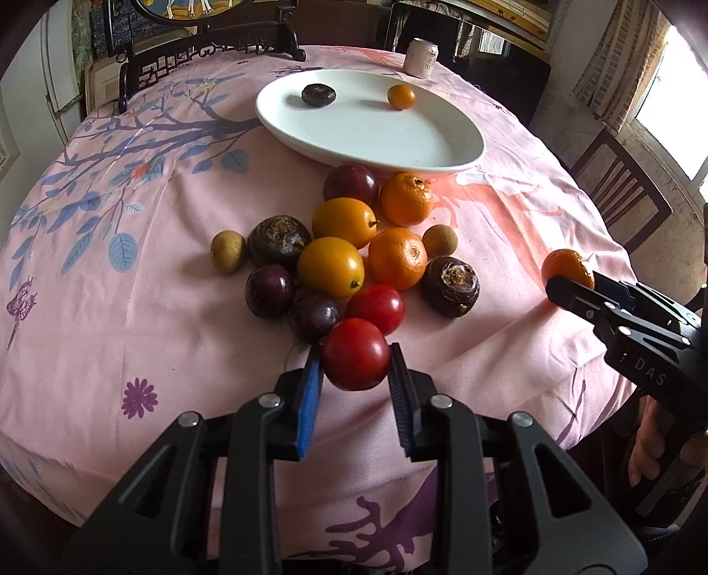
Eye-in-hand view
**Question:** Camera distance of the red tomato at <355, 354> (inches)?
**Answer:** Around 4.0 inches.

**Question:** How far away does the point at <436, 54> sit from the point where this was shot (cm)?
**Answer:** About 40.2 centimetres from the camera.

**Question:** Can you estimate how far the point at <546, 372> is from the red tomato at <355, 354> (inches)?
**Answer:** Close to 5.6 inches.

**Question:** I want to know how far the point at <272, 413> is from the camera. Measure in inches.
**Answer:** Around 2.7 inches.

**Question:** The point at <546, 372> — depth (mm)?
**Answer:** Maybe 144 millimetres.

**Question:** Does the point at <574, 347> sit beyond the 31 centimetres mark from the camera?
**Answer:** no

